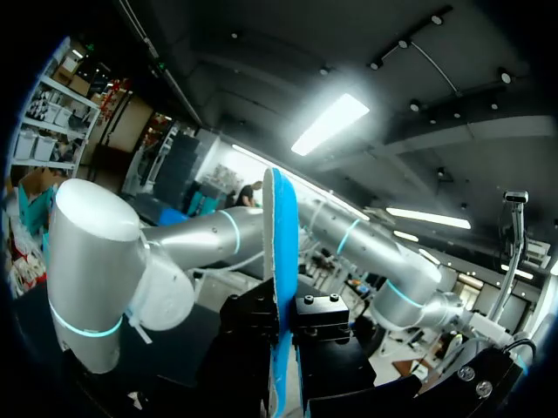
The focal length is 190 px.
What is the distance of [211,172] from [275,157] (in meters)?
1.721

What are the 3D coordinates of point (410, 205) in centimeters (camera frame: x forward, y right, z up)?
(388.3, 320.6, 22.2)

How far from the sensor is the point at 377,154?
2.636m

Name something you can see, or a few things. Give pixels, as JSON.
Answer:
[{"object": "insole", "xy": [279, 252]}]

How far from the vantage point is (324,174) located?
4768mm

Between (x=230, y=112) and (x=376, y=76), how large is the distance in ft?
11.897

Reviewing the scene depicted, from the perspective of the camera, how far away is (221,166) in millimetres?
4451

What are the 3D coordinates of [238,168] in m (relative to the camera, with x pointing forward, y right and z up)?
(4.553, -1.160, 1.166)

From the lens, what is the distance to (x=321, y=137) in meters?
2.431

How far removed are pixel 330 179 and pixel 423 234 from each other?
342.7 cm

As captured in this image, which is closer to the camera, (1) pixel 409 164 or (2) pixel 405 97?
(2) pixel 405 97

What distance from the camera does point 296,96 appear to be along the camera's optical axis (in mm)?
2591

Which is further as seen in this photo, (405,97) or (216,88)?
(216,88)

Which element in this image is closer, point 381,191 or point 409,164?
point 409,164

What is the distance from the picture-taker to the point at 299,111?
115.59 inches

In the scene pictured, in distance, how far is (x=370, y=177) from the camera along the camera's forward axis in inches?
152.74

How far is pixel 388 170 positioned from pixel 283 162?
2557 millimetres

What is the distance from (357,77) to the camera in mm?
1696
